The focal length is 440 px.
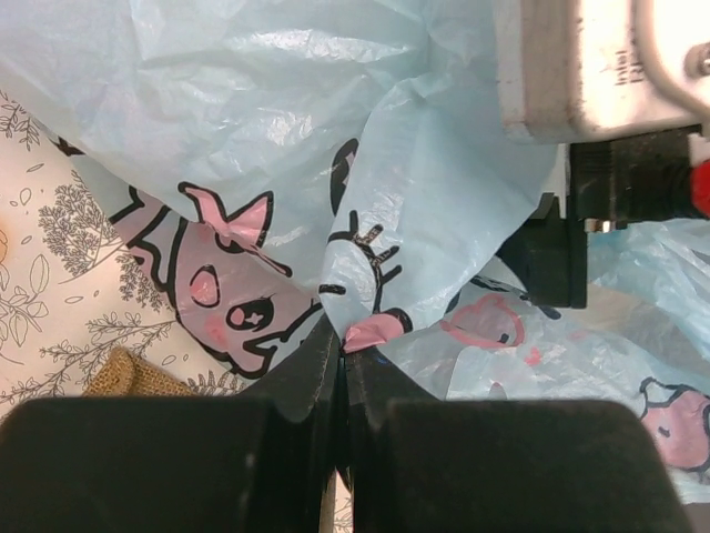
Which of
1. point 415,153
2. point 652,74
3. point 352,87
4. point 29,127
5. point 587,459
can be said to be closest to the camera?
point 587,459

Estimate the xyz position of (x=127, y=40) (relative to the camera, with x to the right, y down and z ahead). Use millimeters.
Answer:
(-72, -76, 142)

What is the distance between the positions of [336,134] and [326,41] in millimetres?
29

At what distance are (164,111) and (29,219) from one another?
0.125 meters

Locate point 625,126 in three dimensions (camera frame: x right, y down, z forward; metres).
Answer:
(0.046, -0.024, 0.070)

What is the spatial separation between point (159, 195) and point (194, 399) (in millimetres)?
146

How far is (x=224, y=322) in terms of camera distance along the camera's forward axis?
0.241 metres

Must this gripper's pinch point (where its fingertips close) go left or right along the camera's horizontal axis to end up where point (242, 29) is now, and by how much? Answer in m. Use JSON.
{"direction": "left", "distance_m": 0.032}

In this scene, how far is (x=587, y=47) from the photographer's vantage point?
68mm

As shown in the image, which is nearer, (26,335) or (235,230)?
(235,230)

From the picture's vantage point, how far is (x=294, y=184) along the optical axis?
15.4 centimetres

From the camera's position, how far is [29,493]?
0.096ft

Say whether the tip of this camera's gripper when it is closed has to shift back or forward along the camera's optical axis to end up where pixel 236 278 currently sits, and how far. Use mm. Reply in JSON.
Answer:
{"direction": "forward", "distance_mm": 90}

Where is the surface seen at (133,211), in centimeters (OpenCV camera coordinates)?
(-11.3, -3.1, 22.9)

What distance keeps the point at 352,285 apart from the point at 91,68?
0.118m

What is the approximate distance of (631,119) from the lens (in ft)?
0.230

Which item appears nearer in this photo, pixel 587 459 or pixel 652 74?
pixel 587 459

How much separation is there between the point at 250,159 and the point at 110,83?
5.4cm

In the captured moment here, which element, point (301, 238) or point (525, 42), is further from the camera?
point (301, 238)

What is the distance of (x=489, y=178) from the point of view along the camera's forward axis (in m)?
0.123

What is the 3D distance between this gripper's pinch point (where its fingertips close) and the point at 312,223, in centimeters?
3.8

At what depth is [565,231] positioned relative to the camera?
138 mm

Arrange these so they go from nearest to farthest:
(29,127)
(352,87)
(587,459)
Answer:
(587,459), (352,87), (29,127)

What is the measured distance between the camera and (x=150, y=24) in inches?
5.45

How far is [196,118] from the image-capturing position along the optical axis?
147 millimetres

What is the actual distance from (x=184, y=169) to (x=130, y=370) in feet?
0.424

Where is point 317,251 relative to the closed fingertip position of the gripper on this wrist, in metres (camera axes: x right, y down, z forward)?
(-0.009, -0.025, 0.011)
